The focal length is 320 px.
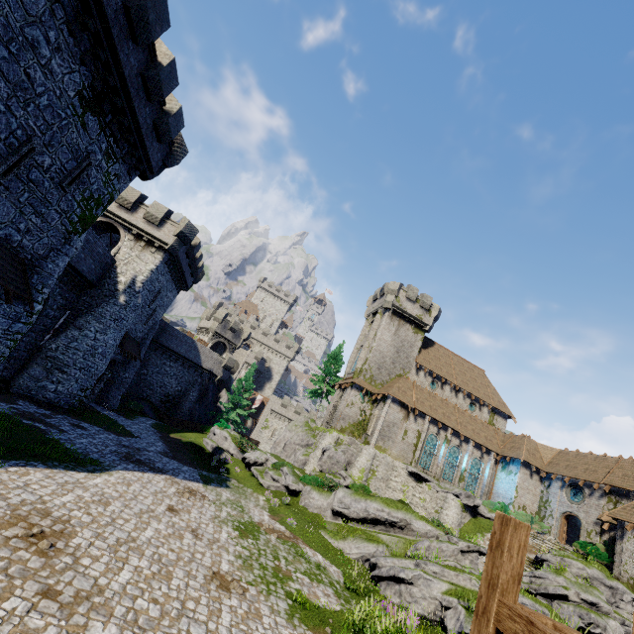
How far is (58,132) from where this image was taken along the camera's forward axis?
1202 cm

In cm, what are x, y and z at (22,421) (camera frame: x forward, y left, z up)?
(1571, 1461, -518)

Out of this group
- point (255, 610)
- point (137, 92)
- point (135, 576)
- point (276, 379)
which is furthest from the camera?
point (276, 379)

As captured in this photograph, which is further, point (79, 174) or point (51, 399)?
point (51, 399)

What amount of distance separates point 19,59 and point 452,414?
41.3m

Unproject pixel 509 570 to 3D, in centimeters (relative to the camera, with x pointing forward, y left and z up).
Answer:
(449, -273, -358)

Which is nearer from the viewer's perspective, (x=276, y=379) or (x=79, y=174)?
(x=79, y=174)

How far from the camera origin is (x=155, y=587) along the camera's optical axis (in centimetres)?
795

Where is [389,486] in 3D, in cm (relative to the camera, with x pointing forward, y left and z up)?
(3111, -715, -1667)

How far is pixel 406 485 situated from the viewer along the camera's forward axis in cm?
3111

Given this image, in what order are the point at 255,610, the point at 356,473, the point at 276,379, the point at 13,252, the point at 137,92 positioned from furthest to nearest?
1. the point at 276,379
2. the point at 356,473
3. the point at 137,92
4. the point at 13,252
5. the point at 255,610

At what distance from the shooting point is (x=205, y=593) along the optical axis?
8.73m

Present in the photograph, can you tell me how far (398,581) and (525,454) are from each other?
26.0 metres

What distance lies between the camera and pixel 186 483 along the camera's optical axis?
57.4ft

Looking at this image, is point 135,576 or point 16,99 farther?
point 16,99

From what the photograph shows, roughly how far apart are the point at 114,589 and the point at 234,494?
45.7 feet

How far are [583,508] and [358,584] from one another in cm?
2699

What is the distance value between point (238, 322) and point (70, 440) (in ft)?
116

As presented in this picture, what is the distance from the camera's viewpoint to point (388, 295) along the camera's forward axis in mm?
40906

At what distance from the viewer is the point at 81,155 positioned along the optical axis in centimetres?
1355

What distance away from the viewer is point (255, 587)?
1034 centimetres

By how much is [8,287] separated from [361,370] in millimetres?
31780

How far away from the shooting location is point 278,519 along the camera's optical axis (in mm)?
19297
